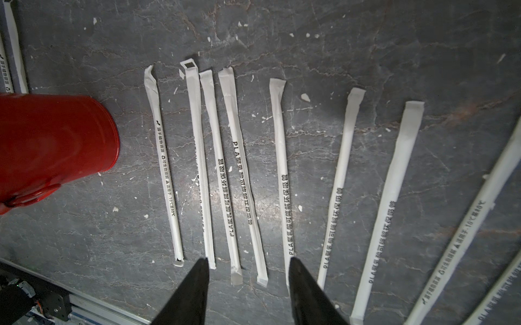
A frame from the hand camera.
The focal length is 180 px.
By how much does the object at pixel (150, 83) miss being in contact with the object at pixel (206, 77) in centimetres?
5 centimeters
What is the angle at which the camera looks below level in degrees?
71 degrees
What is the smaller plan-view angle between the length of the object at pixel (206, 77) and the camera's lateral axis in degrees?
84 degrees
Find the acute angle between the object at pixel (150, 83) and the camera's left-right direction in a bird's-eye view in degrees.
88 degrees
